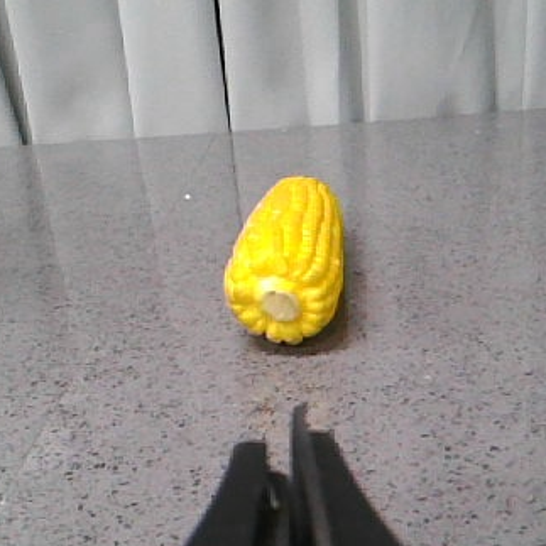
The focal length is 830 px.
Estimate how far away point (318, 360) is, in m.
0.352
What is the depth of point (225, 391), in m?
0.335
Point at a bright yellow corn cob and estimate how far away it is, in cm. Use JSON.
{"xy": [284, 267], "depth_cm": 34.6}
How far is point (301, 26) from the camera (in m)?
0.748
